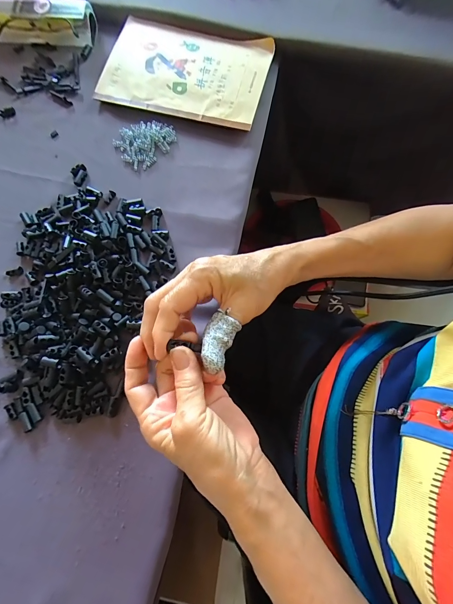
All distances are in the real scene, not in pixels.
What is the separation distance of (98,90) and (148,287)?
27.7 centimetres

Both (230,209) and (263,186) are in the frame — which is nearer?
(230,209)

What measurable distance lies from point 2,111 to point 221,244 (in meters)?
0.348

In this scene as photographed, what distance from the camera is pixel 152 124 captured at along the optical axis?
1.186ft

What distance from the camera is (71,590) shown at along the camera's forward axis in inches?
9.96

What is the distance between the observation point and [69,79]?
388 millimetres

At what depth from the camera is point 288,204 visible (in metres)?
0.719

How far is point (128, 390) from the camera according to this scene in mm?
230

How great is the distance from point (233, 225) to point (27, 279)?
234mm

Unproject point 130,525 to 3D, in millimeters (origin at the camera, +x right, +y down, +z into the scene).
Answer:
(-86, 200, 266)

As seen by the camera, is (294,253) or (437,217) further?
(437,217)

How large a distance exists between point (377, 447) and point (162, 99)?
0.452 metres

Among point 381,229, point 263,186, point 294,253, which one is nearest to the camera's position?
point 294,253

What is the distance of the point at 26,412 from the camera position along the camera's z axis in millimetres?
284

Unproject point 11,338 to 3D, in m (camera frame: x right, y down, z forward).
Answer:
(-0.219, 0.037, 0.300)

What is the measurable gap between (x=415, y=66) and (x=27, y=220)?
0.518 meters

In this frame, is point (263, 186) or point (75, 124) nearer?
point (75, 124)

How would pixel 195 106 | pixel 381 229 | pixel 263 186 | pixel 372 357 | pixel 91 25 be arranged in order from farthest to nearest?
pixel 263 186 > pixel 91 25 > pixel 195 106 > pixel 372 357 > pixel 381 229

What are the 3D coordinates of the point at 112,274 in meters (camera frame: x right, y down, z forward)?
(-0.118, -0.029, 0.303)

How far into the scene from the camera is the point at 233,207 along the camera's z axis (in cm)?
33.8

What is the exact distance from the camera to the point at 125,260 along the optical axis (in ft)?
1.019

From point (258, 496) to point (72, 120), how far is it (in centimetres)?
46.5

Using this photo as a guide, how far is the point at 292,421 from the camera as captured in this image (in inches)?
15.15
